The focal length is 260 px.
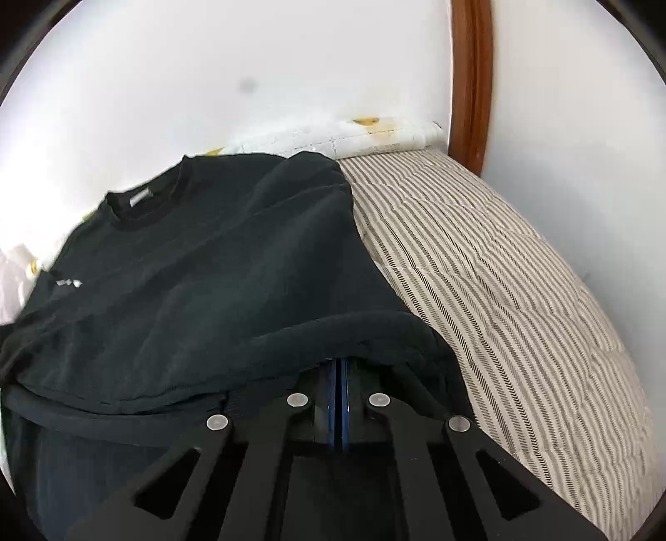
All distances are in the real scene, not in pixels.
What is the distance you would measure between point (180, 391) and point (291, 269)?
0.346ft

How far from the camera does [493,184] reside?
42.7 cm

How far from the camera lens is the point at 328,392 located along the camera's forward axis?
8.5 centimetres

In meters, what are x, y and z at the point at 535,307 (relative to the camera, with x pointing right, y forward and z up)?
(0.177, 0.180, -0.023)

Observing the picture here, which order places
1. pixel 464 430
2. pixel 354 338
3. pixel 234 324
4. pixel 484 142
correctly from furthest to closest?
pixel 484 142
pixel 234 324
pixel 354 338
pixel 464 430

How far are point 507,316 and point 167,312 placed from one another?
269 mm

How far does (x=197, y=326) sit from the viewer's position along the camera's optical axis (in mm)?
146

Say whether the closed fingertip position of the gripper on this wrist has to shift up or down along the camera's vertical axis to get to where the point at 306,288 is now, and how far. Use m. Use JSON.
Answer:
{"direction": "up", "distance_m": 0.033}

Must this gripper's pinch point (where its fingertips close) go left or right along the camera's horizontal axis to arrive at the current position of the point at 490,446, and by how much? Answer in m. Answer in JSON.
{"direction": "right", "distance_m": 0.042}

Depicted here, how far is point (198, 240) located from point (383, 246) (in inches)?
6.84

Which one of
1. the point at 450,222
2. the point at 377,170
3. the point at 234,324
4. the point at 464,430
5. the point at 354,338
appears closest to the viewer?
the point at 464,430

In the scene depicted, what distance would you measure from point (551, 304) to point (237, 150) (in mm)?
451

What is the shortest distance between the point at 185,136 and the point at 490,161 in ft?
1.831

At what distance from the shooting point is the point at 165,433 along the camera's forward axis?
0.111 meters

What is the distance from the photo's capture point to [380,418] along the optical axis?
0.236 ft

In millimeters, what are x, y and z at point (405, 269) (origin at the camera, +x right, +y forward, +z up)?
(59, 218, 11)

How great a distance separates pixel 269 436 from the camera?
62 mm

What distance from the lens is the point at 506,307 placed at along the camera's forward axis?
18.4 centimetres

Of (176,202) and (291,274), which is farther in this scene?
(176,202)

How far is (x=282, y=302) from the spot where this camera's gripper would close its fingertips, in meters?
0.044

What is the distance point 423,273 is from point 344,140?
25.5 centimetres

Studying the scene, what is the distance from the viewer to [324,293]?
154 mm

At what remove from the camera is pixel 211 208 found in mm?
247

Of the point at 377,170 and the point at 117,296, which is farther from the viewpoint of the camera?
the point at 377,170

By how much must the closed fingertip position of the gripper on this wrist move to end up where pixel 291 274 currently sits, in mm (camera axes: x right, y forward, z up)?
(-29, 27, 41)

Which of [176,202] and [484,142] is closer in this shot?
[176,202]

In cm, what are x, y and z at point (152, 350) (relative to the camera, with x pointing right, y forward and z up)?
(-13.1, 14.3, -4.8)
